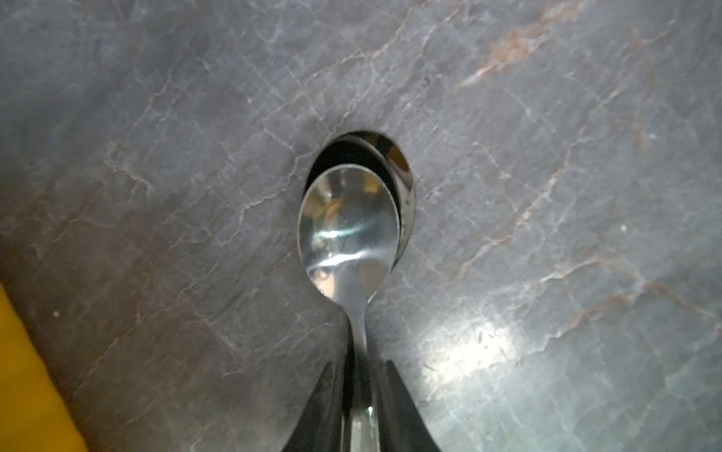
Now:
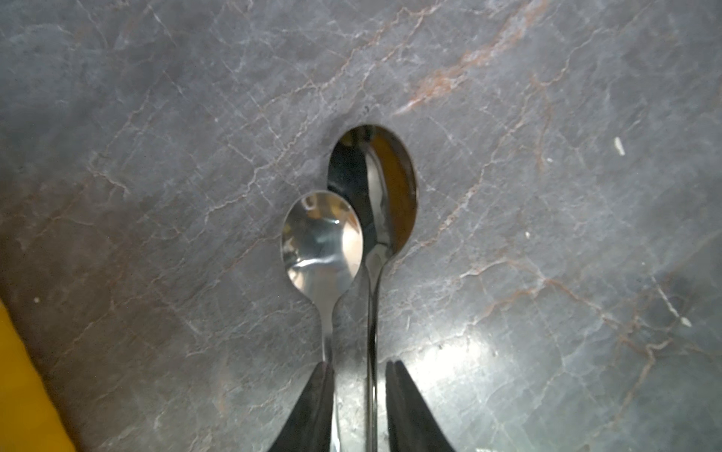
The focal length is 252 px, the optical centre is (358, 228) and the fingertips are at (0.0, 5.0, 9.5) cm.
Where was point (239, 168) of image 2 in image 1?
[277, 157]
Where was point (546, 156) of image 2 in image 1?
[648, 131]
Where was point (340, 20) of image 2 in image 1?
out of view
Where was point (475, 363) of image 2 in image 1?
[559, 383]
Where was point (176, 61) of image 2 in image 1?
[201, 33]
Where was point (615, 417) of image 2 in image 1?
out of view
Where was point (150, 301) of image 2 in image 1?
[180, 313]
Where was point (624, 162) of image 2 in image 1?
out of view
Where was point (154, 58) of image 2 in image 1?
[176, 29]
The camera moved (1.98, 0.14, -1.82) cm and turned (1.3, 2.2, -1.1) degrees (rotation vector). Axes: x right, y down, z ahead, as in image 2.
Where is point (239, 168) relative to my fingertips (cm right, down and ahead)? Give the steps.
Same point in image 1: (277, 157)
Lens distortion: small
Without the rotation = (277, 157) rotated by (-1.3, -2.2, 1.1) degrees = (268, 161)
Parallax in x = 268 − 239 = 29 px
Pixels from centre = 268 − 358 = -90 px
Depth = (focal length × move right − pixels from centre × move ahead) ÷ parallax = (252 × 1.98 − (-90) × (-1.82)) ÷ 29 = (498.96 − 163.8) ÷ 29 = 335.16 ÷ 29 = 11.6 cm
Right of the camera ≈ -5.5 cm
Down from the camera ≈ -2.6 cm
Offset = (right, down, depth) − fingertips = (-5.5, -2.6, 11.6) − (0.0, 5.0, 9.5) = (-5.5, -7.6, 2.1) cm
Would closing now pinch that exact spot? no
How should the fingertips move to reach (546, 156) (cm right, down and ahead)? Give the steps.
Same point in image 1: (648, 131)
Lens distortion: small
Without the rotation = (648, 131) rotated by (-1.3, -2.2, 1.1) degrees = (626, 147)
Parallax in x = 626 − 546 = 80 px
Pixels from centre = 626 − 358 = 268 px
Depth = (focal length × move right − pixels from centre × move ahead) ÷ parallax = (252 × 1.98 − 268 × (-1.82)) ÷ 80 = (498.96 − (-487.76)) ÷ 80 = 986.72 ÷ 80 = 12.3 cm
Right of the camera ≈ 9.2 cm
Down from the camera ≈ -3.3 cm
Offset = (right, down, depth) − fingertips = (9.2, -3.3, 12.3) − (0.0, 5.0, 9.5) = (9.2, -8.3, 2.8) cm
Would closing now pinch that exact spot? no
